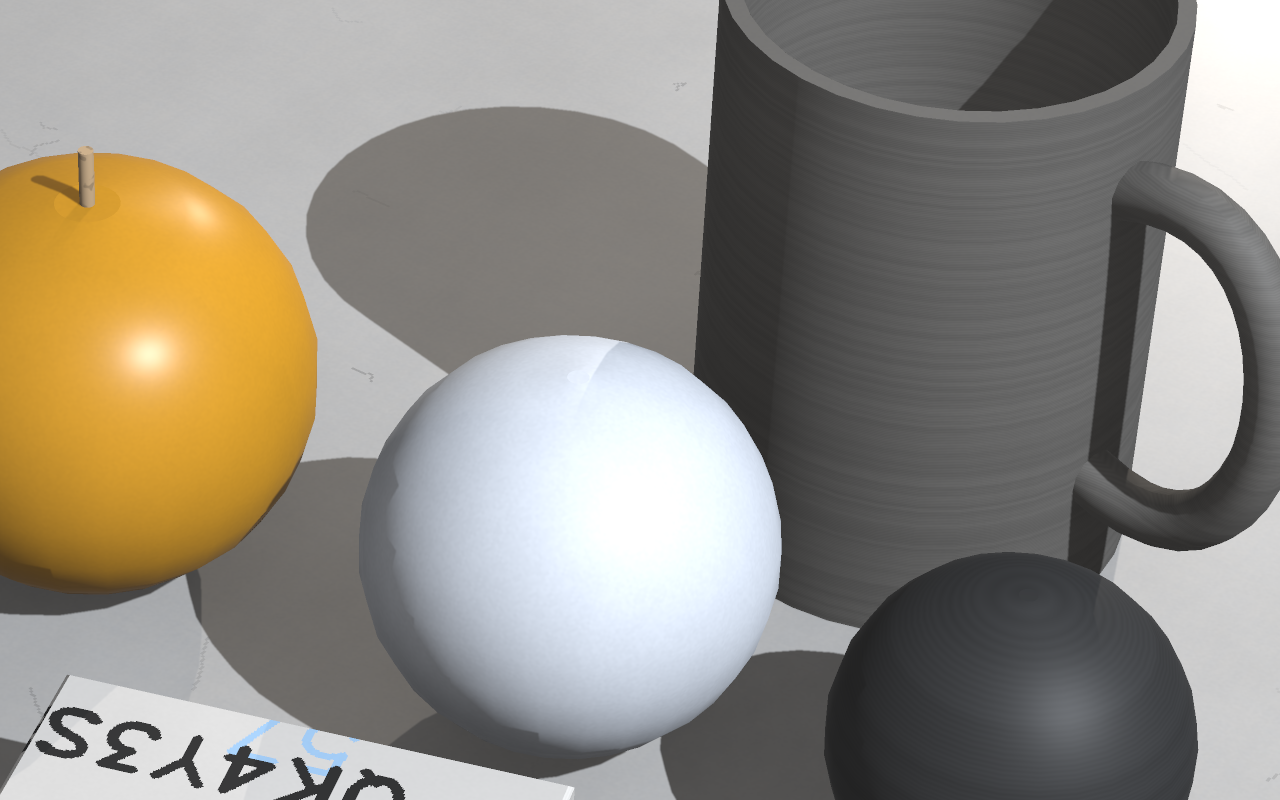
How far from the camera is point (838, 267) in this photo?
71.4cm

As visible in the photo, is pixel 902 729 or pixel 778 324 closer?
pixel 902 729

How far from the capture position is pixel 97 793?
67.3 cm

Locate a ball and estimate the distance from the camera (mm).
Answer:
(570, 546), 682 mm

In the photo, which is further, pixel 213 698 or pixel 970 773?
pixel 213 698

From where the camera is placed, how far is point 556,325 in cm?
81.8

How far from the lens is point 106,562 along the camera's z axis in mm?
724

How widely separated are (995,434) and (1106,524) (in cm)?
2.9

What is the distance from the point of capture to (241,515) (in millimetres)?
732

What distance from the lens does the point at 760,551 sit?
0.700 metres

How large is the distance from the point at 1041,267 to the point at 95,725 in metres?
0.163

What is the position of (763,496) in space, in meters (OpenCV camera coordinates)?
(0.019, 0.015, 0.704)

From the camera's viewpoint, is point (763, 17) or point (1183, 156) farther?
point (1183, 156)

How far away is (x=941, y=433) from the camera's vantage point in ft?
2.389

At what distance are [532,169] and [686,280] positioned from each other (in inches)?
1.75

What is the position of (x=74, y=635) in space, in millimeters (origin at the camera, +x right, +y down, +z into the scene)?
(-93, 39, 744)

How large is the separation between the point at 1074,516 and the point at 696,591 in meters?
0.089

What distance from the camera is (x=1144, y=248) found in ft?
2.385
